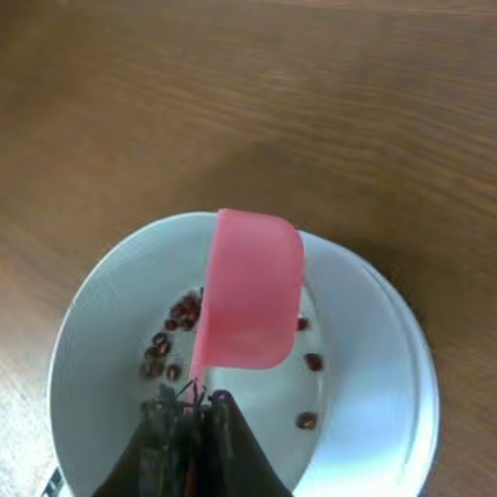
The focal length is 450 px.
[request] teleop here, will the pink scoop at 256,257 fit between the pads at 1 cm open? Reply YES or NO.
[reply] NO.
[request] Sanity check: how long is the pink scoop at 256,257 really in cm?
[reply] I'd guess 3.9 cm.
